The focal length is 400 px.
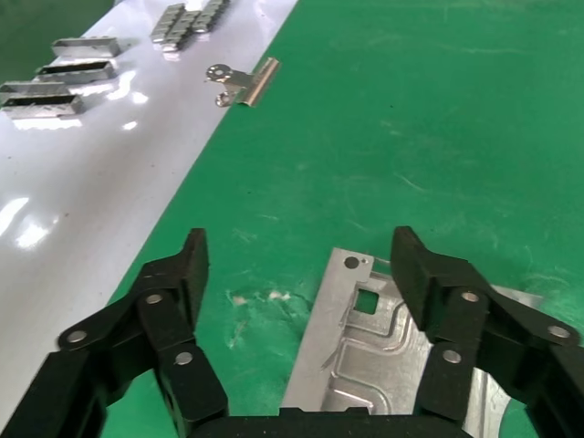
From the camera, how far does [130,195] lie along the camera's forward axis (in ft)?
1.485

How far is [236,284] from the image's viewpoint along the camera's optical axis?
247mm

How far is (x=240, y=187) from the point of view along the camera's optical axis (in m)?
0.299

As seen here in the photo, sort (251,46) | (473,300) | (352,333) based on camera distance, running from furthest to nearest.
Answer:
(251,46) > (352,333) > (473,300)

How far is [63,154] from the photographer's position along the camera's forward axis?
1.659 feet

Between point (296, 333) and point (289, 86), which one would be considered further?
point (289, 86)

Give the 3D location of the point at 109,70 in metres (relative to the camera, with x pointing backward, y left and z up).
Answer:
(-0.615, 0.289, 0.235)

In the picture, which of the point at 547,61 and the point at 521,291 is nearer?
the point at 521,291

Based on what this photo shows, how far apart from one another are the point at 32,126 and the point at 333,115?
45.9cm

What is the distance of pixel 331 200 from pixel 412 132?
9.3 cm

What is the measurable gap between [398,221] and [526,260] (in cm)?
7.7

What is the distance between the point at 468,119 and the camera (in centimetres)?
32.1

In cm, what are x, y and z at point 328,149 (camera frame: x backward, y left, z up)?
(-31.5, -2.8, 5.5)

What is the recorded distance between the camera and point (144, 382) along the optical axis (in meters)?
0.216

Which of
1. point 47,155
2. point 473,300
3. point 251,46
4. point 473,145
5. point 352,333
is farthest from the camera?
point 251,46

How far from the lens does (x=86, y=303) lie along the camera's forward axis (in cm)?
36.5

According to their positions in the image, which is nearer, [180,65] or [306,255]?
[306,255]

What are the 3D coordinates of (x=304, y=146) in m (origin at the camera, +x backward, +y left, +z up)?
(-0.319, -0.009, 0.058)

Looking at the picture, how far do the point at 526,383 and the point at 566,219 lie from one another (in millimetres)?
191

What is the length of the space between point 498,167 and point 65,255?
40.6cm

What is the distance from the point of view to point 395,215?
26.9cm

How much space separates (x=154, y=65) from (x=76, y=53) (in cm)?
15.1

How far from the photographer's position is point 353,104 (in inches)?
13.60
